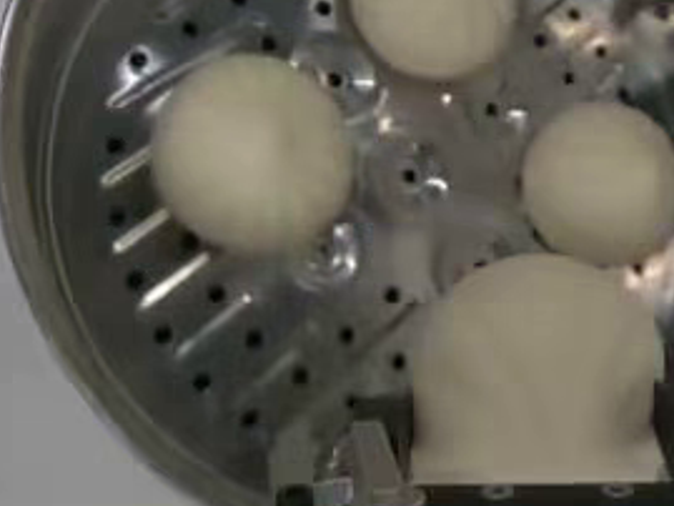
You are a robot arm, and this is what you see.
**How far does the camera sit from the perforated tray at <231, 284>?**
I'd estimate 338 mm.

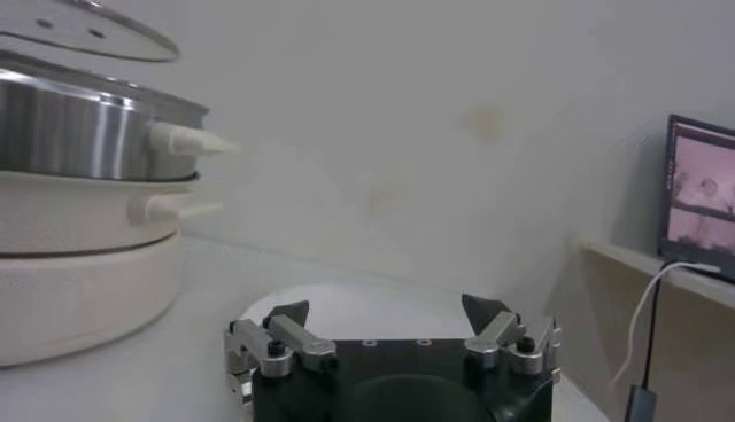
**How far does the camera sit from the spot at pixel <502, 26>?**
I'd estimate 658 mm.

